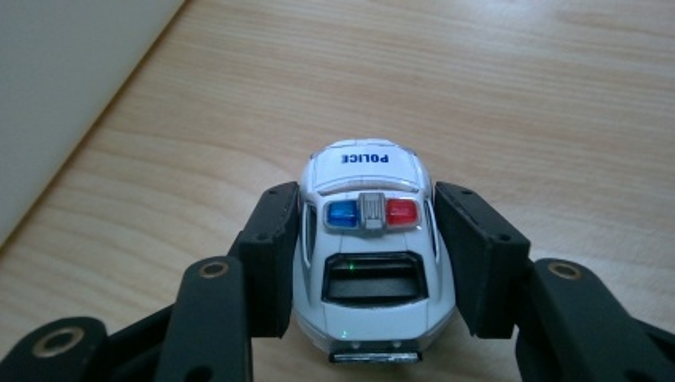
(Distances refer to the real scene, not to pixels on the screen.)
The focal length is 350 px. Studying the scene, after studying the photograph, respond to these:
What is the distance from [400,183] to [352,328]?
0.036m

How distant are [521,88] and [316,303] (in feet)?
0.384

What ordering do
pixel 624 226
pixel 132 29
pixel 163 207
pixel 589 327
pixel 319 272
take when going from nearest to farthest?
pixel 589 327, pixel 319 272, pixel 624 226, pixel 163 207, pixel 132 29

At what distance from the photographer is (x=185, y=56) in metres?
0.165

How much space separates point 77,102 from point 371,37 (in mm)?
126

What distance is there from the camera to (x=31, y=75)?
0.397 feet

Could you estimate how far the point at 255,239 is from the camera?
0.220ft

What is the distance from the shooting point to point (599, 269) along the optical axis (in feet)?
0.339

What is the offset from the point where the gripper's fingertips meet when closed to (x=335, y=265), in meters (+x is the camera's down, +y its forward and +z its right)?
(0.009, -0.038, -0.009)

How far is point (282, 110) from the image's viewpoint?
0.144 meters

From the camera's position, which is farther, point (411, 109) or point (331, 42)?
point (331, 42)

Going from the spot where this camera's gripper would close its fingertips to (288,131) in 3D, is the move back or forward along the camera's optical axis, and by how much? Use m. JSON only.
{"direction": "forward", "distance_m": 0.027}

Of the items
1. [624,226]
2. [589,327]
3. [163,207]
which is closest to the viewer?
[589,327]

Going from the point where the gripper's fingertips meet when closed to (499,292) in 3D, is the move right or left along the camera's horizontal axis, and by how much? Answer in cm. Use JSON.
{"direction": "right", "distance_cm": 2.3}

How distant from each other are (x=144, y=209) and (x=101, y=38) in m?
0.073

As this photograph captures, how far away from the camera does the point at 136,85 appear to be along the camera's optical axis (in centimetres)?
16.1

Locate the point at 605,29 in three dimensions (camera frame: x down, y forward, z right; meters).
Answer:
(-0.066, 0.141, 0.110)

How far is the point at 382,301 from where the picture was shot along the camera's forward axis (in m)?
0.071

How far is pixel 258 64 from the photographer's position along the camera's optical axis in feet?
0.514

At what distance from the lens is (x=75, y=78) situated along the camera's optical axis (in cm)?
13.6

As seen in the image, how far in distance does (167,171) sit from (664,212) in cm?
17.4

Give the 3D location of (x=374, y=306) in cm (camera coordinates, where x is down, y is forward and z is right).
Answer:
(2.4, 7.0, 0.8)

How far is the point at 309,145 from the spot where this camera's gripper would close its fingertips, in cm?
3.8

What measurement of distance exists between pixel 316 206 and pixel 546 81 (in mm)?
111

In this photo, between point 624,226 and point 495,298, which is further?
point 624,226

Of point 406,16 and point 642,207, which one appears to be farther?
point 406,16

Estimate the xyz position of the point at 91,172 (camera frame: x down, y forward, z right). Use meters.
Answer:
(-0.007, 0.143, -0.102)
